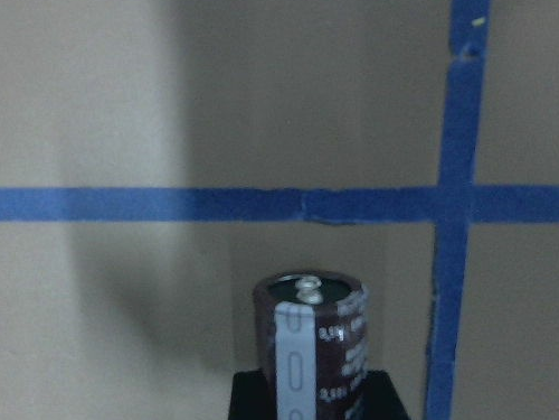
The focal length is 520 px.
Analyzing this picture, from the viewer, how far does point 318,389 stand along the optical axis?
136mm

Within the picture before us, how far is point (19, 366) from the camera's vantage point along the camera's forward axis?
166mm

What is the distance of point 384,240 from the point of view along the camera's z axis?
6.20 inches

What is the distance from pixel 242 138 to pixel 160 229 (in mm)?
37

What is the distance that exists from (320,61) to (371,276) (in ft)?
0.217

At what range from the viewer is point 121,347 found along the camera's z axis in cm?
16.5

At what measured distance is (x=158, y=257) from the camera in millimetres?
158

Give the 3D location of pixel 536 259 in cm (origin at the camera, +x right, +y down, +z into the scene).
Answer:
(7.8, 1.5, 15.8)

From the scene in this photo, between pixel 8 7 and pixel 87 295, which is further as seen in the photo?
pixel 87 295

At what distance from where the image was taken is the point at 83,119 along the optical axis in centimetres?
14.7

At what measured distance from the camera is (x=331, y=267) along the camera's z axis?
159 millimetres

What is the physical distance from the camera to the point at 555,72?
145mm

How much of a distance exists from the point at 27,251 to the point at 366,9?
122 mm

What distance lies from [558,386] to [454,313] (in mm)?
44

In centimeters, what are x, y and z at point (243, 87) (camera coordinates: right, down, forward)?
(-1.0, -3.4, 14.6)

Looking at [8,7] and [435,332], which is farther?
[435,332]

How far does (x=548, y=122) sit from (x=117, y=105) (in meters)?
0.122

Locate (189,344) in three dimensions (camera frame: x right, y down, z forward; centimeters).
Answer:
(-2.9, 4.3, 16.5)

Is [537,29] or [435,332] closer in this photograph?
[537,29]

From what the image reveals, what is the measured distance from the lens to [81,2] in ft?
0.460

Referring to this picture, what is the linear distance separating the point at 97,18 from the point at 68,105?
0.026 meters
